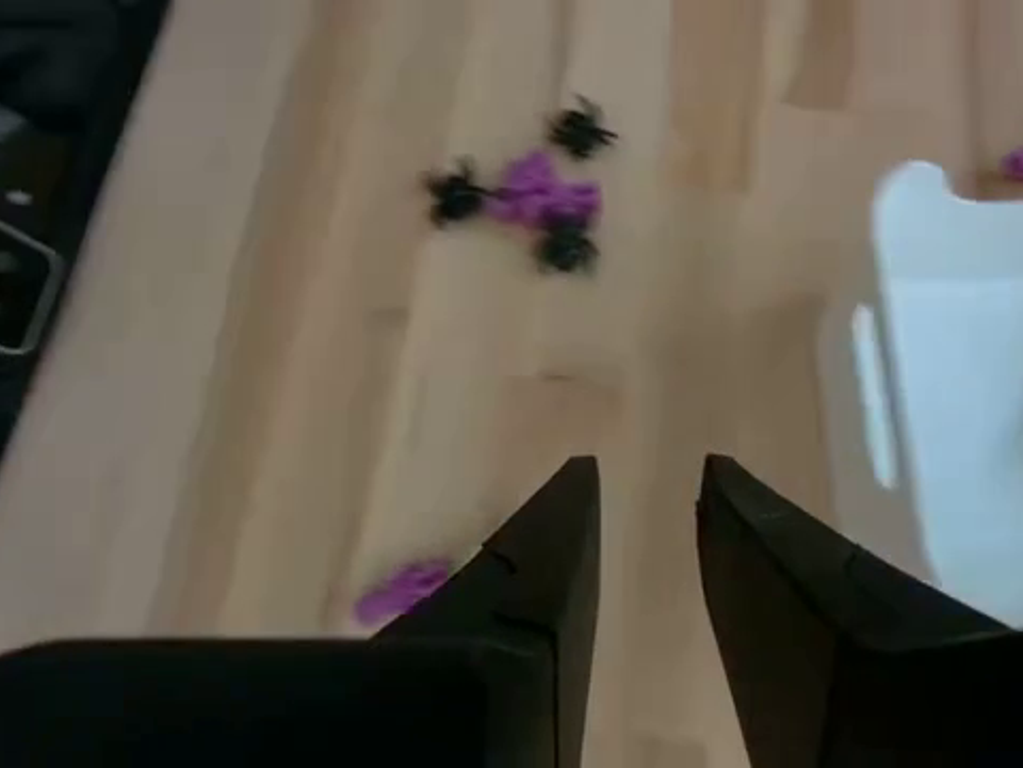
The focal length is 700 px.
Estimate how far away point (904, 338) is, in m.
0.276
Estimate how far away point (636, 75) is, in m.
0.313
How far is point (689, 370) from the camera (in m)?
0.275
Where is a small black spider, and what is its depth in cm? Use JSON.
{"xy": [580, 135], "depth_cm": 30.0}
